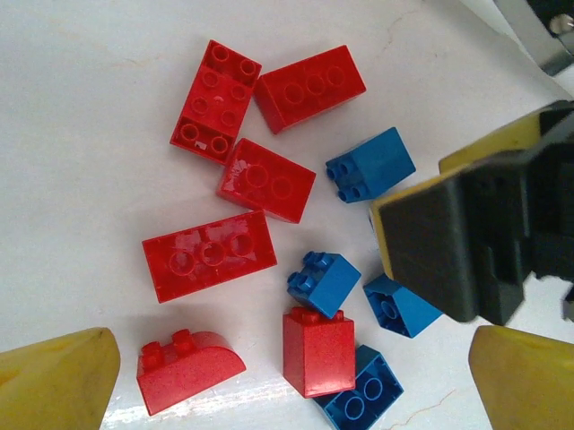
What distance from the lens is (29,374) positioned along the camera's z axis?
2.67 inches

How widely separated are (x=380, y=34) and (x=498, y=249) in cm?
19.9

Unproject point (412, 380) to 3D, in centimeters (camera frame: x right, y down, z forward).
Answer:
(8.8, 11.7, 24.8)

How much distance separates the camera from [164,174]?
0.195 metres

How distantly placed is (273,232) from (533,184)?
138 millimetres

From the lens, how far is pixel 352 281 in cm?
19.9

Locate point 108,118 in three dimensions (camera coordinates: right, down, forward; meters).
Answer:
(-0.096, -0.051, 0.187)

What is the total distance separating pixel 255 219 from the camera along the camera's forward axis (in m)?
0.191

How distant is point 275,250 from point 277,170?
5.0 cm

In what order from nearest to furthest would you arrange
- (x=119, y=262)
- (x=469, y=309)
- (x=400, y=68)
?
(x=469, y=309)
(x=119, y=262)
(x=400, y=68)

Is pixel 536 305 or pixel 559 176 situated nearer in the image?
pixel 559 176

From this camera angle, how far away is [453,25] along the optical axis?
286 mm

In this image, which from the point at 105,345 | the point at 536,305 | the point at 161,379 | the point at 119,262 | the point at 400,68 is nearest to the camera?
the point at 105,345

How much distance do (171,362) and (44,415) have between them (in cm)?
9.9

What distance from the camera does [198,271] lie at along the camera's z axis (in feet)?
0.587

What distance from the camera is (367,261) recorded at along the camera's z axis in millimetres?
240

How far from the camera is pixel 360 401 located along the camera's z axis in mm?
206

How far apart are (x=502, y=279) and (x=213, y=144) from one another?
0.146 m

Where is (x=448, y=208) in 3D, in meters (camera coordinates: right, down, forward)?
(0.056, -0.002, 0.122)

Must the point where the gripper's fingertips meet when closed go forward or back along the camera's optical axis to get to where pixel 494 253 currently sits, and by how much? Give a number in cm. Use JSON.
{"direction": "forward", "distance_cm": 2.9}

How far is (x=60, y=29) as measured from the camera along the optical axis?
181mm

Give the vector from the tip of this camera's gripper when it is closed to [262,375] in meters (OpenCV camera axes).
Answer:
(-0.016, 0.061, 0.114)

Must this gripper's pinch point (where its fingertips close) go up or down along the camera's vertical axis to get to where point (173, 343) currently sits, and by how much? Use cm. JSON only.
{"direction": "down", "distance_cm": 3.2}

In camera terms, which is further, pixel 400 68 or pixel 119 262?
pixel 400 68

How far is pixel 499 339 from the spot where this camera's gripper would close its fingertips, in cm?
5.0

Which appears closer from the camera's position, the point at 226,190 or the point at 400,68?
the point at 226,190

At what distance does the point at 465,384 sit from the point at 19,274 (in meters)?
0.299
